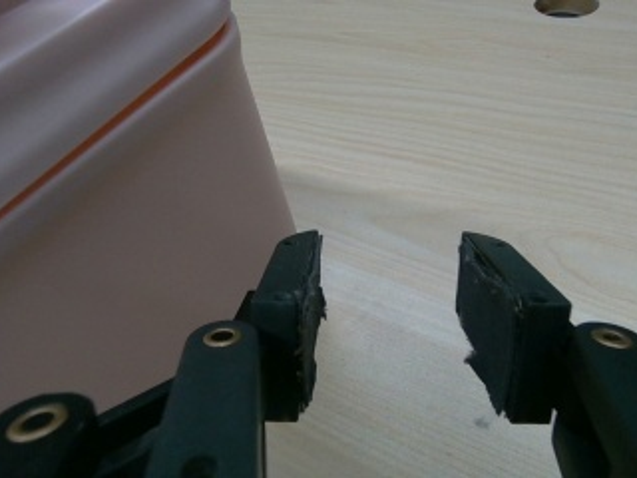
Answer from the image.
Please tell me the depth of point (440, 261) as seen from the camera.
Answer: The camera's distance to point (440, 261) comes out to 206 millimetres.
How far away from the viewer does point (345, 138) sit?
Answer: The distance from the camera to point (345, 138) is 280 millimetres.
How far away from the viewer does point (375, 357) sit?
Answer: Seen from the camera, point (375, 357) lies at a depth of 183 millimetres.
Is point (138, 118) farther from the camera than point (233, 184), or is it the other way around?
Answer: Between point (233, 184) and point (138, 118), the one that lies farther from the camera is point (233, 184).
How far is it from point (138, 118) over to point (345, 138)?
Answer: As the crow flies, point (138, 118) to point (345, 138) is 197 millimetres.
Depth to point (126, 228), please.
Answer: Looking through the camera, point (126, 228) is about 105 millimetres away.
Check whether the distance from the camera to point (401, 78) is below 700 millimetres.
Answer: yes
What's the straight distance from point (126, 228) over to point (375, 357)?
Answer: Measured in 3D, the distance from point (126, 228) to point (375, 357) is 117 millimetres.
